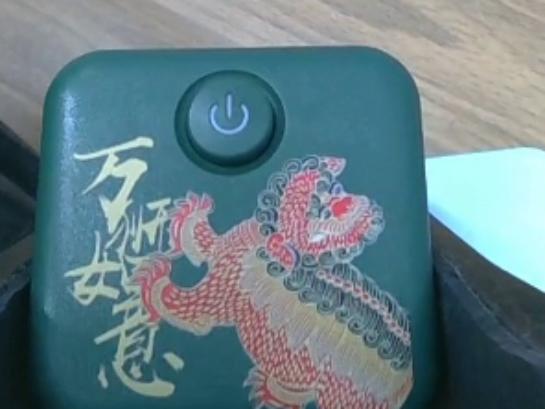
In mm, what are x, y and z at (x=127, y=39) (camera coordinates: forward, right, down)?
(220, -44, -51)

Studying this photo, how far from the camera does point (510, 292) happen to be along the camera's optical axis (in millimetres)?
99

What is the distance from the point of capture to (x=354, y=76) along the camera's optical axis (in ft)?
0.346

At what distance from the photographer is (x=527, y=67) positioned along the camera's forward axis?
0.651 ft

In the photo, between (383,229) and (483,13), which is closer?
(383,229)

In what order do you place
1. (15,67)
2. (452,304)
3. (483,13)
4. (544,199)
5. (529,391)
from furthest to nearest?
1. (15,67)
2. (483,13)
3. (544,199)
4. (452,304)
5. (529,391)

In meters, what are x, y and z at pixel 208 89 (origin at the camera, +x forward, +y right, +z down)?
(0.103, -0.009, -0.017)

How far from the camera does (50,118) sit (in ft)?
0.350

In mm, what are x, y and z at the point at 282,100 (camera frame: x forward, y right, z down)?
(105, 1, -15)

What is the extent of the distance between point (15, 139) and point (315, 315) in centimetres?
11.6

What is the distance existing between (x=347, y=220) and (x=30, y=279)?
0.153 ft

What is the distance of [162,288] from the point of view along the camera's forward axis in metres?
0.102

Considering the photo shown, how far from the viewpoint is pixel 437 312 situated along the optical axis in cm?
10.5

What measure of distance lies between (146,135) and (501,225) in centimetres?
9.3

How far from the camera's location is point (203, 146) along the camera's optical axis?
10.2cm

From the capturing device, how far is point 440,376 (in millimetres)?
105

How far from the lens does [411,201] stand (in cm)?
10.4

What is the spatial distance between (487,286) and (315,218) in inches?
0.99

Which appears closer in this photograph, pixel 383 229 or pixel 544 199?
pixel 383 229

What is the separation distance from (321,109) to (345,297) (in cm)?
2.7

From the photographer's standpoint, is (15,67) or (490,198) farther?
(15,67)

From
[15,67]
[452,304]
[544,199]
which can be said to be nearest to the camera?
[452,304]
